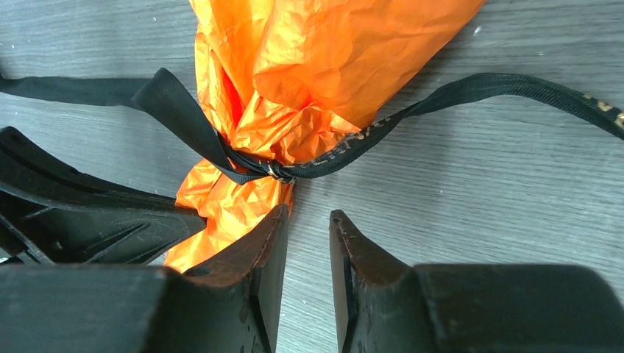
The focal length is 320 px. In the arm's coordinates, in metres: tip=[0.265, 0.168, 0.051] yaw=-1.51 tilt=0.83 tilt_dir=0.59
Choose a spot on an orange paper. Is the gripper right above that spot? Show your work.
Orange paper: pixel (304, 62)
Going straight down, the gripper lands at: (342, 195)
Offset right in the image ≈ 0.016 m (as if seen from straight overhead; perspective puts the point's pixel left of the landing spot)
Offset up in the image ≈ 0.063 m
Image right, in the arm's axes = (cos(yaw), sin(yaw)) = (cos(-1.51), sin(-1.51)) = (0.061, -0.998)
Image up, in the arm's axes = (-sin(yaw), cos(yaw)) = (0.998, 0.061)
Move = offset right * image right + offset up * image up = 0.016 * (0.061, -0.998) + 0.063 * (0.998, 0.061) = (0.064, -0.012) m
Target = tip + move = (0.265, 0.168) + (0.064, -0.012) = (0.329, 0.156) m
Length of the move = sqrt(0.064^2 + (-0.012)^2) = 0.065 m
Lined up (within 0.02 m)? 0.065 >= 0.02, so no
